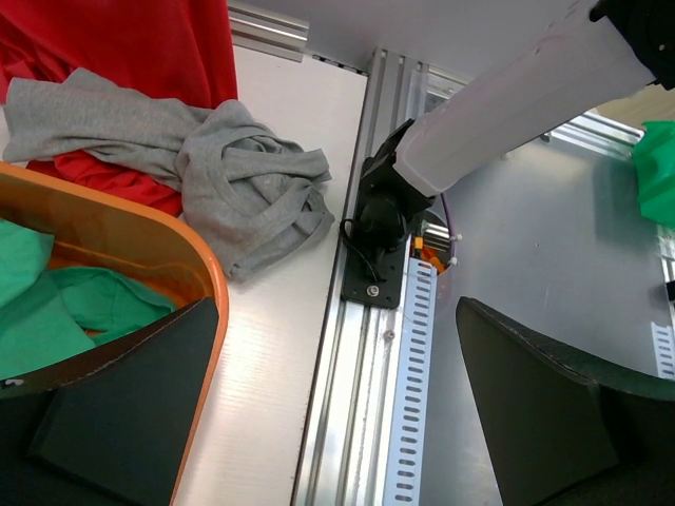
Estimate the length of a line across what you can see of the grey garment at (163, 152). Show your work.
Physical span ≈ 33.1 cm
Endpoints: (21, 79), (323, 235)
Span in pixels = √((323 - 21)² + (235 - 79)²) = 340 px
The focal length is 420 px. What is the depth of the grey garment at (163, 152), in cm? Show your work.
Depth = focal length · physical span / span in pixels = 420 · 33.1 / 340 = 40.9 cm
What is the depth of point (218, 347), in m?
0.262
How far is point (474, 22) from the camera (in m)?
0.576
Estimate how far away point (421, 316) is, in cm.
49.7
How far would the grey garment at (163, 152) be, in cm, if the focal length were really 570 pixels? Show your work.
Depth = focal length · physical span / span in pixels = 570 · 33.1 / 340 = 55.5 cm
